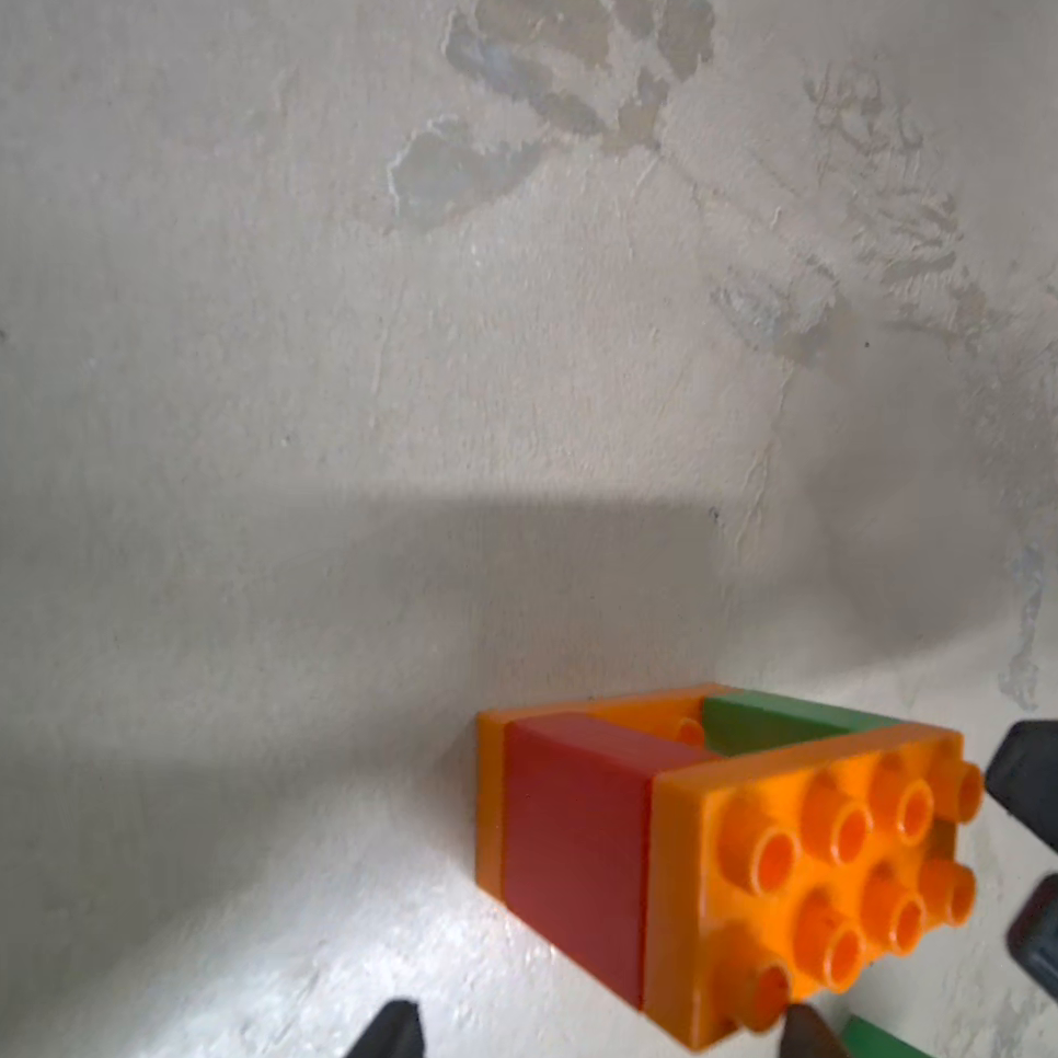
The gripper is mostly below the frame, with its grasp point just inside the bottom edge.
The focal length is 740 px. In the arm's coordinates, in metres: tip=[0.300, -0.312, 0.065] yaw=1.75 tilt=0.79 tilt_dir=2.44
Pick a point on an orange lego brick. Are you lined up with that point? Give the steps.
Orange lego brick: pixel (803, 875)
Where the gripper would land, going straight down: (452, 931)
Offset right in the image ≈ 0.027 m
Offset up in the image ≈ 0.018 m
Image right, in the arm's axes = (cos(yaw), sin(yaw)) = (cos(1.75), sin(1.75)) = (-0.178, 0.984)
Image up, in the arm's axes = (-sin(yaw), cos(yaw)) = (-0.984, -0.178)
Move = offset right · image right + offset up · image up = 0.027 · (-0.178, 0.984) + 0.018 · (-0.984, -0.178) = (-0.023, 0.023) m
Target = tip + move = (0.300, -0.312) + (-0.023, 0.023) = (0.277, -0.289) m
Length of the move = √((-0.023)² + 0.023²) = 0.033 m
Lined up (within 0.02 m)? 0.033 ≥ 0.02, so no
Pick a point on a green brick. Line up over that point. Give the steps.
Green brick: pixel (751, 711)
Where the gripper would land, going straight down: (452, 931)
Offset right in the image ≈ 0.055 m
Offset up in the image ≈ 0.034 m
Image right, in the arm's axes = (cos(yaw), sin(yaw)) = (cos(1.75), sin(1.75)) = (-0.178, 0.984)
Image up, in the arm's axes = (-sin(yaw), cos(yaw)) = (-0.984, -0.178)
Move = offset right · image right + offset up · image up = 0.055 · (-0.178, 0.984) + 0.034 · (-0.984, -0.178) = (-0.043, 0.048) m
Target = tip + move = (0.300, -0.312) + (-0.043, 0.048) = (0.257, -0.264) m
Length of the move = √((-0.043)² + 0.048²) = 0.064 m
Lined up to begin with (within 0.02 m)? 0.064 ≥ 0.02, so no
